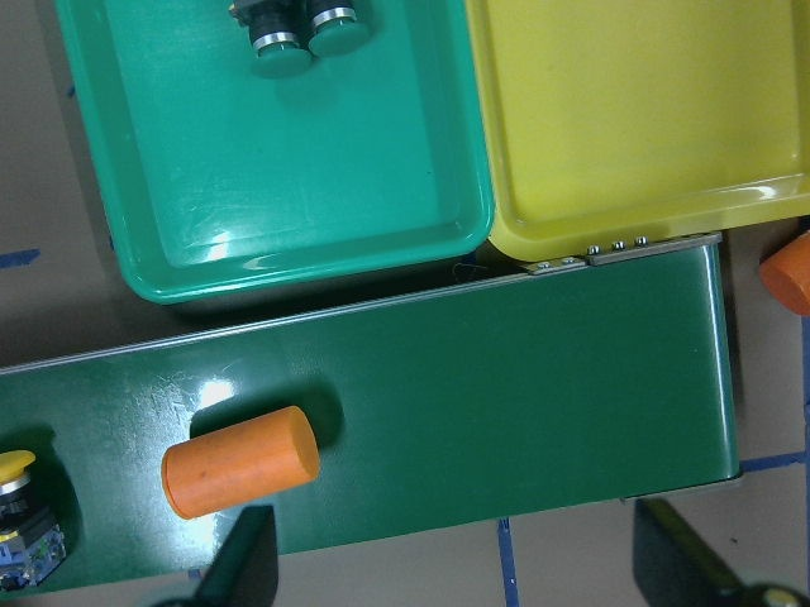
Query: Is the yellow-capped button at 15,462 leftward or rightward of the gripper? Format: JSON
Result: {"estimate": "left"}
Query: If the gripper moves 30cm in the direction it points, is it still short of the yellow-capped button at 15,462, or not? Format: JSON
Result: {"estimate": false}
